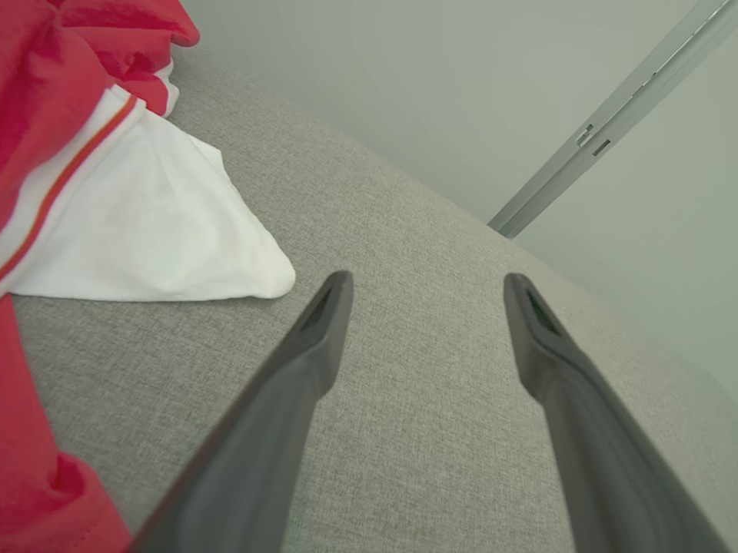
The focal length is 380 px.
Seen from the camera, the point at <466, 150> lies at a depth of 66.4 cm.
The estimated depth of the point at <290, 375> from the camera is 7.5 cm.
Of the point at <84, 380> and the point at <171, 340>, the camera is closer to the point at <84, 380>.
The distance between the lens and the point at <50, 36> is 16.3 cm.
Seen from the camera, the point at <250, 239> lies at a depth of 20.7 cm.
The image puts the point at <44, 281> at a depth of 16.0 cm.
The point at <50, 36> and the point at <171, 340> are 14.0 cm apart.
